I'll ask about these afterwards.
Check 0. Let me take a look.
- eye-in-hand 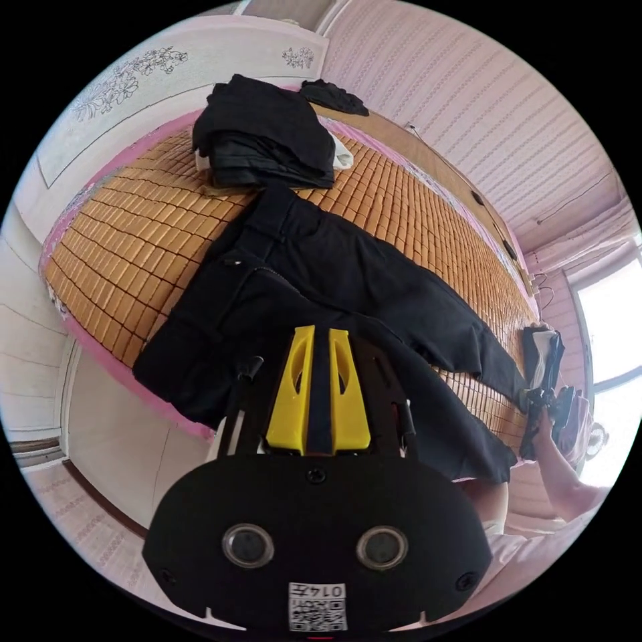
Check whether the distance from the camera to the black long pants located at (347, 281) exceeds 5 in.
yes

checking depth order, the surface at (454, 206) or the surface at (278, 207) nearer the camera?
the surface at (278, 207)

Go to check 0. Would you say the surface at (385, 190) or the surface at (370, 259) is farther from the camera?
the surface at (385, 190)

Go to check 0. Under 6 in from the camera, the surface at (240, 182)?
no

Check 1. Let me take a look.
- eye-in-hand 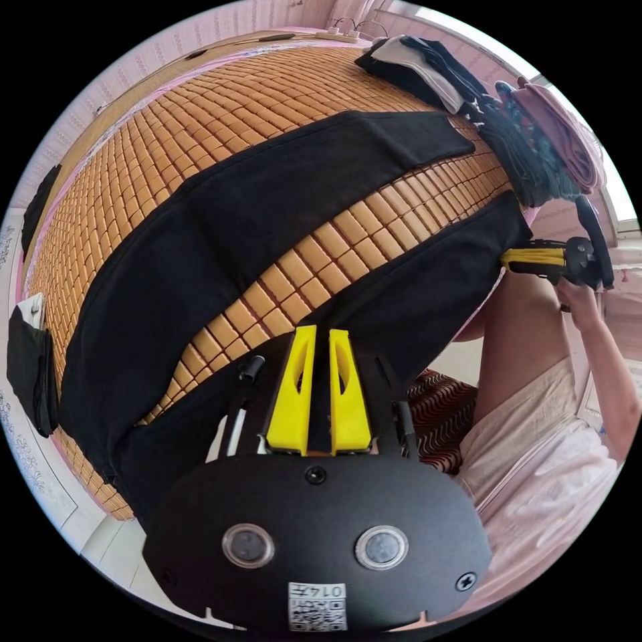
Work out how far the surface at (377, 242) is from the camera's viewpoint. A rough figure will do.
roughly 8 in

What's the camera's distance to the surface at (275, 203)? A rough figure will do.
roughly 7 in

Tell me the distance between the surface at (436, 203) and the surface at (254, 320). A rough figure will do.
roughly 12 in

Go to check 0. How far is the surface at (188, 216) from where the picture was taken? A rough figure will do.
roughly 9 in

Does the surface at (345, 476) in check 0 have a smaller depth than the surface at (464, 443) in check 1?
yes

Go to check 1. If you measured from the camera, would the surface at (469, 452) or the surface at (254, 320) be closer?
the surface at (254, 320)

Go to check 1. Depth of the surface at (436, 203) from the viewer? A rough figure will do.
roughly 8 in

